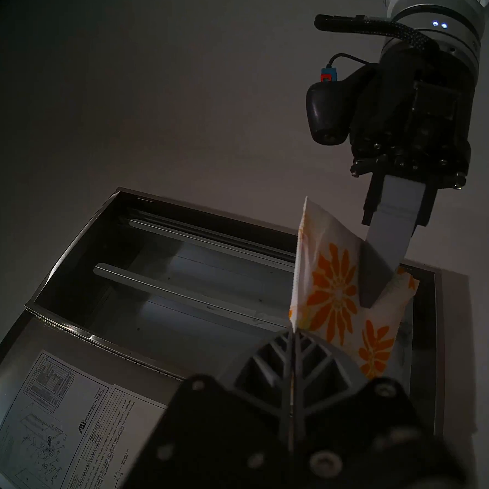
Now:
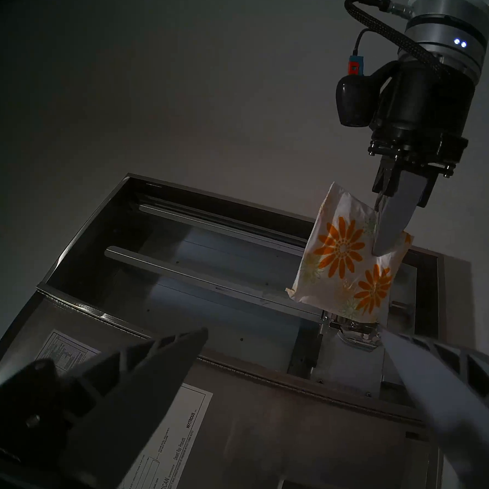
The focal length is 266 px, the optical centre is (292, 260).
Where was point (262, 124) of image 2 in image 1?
[256, 136]
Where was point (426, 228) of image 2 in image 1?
[422, 241]
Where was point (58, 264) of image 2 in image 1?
[47, 281]
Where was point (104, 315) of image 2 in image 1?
[92, 336]
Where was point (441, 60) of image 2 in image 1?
moved
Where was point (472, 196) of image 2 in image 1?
[468, 207]
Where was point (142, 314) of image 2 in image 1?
[132, 333]
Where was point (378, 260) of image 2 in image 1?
moved
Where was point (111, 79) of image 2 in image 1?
[103, 90]
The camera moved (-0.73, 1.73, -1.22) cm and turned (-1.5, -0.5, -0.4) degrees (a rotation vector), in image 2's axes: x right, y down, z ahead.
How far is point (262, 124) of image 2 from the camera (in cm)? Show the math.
In image 1: (256, 136)
Lens distortion: small
Without the rotation = (256, 136) rotated by (1.5, 0.5, 0.4) degrees = (259, 127)
Parallax in x = 259 - 262 = -3 px, too small to triangulate
Depth ≈ 67.2 cm
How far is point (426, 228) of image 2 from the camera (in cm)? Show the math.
In image 1: (422, 241)
Lens distortion: small
Without the rotation = (422, 241) rotated by (1.5, 0.5, 0.4) degrees = (425, 235)
Parallax in y = 235 - 228 = 7 px, too small to triangulate
Depth ≈ 59.1 cm
